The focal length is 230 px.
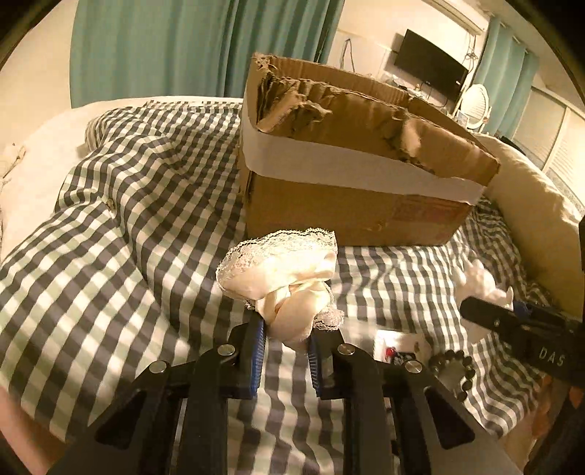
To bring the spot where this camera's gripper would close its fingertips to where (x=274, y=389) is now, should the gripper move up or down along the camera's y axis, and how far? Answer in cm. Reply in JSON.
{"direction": "down", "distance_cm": 5.7}

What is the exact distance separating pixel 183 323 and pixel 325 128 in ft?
0.49

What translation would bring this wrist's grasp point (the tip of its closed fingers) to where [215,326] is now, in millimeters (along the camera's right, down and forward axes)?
(-46, 16, 9)

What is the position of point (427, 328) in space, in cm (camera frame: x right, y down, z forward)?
(14.1, 7.6, 18.1)

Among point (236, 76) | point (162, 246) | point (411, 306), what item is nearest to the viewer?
point (162, 246)

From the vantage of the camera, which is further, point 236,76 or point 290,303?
point 236,76

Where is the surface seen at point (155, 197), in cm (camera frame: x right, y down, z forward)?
(-11.7, -4.9, 17.6)

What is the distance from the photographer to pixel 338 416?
122mm

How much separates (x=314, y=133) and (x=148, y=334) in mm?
151

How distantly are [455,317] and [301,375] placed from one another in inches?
7.66

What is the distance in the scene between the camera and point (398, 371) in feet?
0.21

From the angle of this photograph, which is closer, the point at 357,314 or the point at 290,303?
the point at 290,303

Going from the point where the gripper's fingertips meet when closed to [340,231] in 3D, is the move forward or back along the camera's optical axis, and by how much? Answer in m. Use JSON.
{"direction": "forward", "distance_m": 0.061}

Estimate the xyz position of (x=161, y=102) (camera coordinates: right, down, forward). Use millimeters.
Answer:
(-285, -343, 379)

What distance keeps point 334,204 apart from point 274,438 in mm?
162

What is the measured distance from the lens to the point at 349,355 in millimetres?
73

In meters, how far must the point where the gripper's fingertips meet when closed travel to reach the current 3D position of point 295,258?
0.04

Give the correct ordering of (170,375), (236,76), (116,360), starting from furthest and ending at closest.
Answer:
1. (236,76)
2. (116,360)
3. (170,375)

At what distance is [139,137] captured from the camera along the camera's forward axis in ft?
0.61

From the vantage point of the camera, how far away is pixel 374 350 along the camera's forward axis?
0.16 meters

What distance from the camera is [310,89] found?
0.09m

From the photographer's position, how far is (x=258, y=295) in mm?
101

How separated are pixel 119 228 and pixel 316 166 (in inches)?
6.25

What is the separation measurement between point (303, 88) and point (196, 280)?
0.14 m

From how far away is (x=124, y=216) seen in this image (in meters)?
0.15

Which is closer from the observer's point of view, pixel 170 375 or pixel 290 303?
pixel 170 375

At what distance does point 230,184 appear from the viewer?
0.25 m
